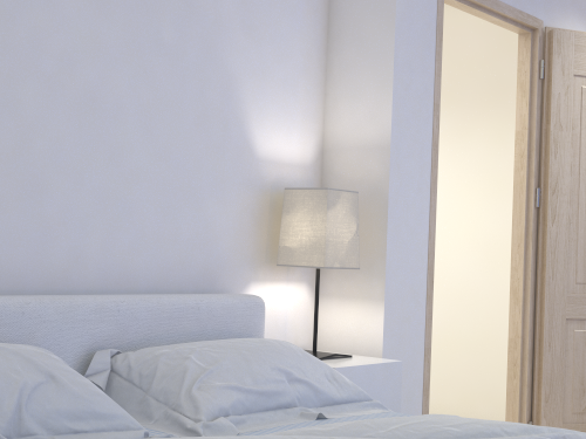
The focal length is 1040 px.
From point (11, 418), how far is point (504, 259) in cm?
399

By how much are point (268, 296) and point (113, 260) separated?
30.0 inches

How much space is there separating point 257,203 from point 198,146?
1.16 feet

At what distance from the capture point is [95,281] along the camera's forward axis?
305 centimetres

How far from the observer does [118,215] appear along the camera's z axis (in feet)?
10.2

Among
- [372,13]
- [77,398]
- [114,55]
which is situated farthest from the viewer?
[372,13]

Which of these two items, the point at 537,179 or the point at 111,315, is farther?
the point at 537,179

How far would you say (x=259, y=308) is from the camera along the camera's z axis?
3386mm

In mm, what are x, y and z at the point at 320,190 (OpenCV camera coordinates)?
(92, -100, 3530)

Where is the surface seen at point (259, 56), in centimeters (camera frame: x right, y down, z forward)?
(-12, -57, 363)

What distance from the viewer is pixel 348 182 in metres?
3.86

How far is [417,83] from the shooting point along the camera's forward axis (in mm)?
3894

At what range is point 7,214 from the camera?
9.16 feet

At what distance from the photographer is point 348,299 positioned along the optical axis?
151 inches

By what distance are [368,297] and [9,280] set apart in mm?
1434

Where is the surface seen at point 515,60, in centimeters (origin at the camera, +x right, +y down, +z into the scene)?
(122, -88, 577)

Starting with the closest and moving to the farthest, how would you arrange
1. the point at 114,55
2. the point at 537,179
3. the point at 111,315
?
the point at 111,315
the point at 114,55
the point at 537,179

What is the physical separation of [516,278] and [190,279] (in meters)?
1.88

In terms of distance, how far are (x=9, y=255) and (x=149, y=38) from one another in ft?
2.76

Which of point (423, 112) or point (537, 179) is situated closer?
point (423, 112)

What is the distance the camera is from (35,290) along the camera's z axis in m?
2.87

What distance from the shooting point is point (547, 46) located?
4725mm

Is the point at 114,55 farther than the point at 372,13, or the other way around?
the point at 372,13
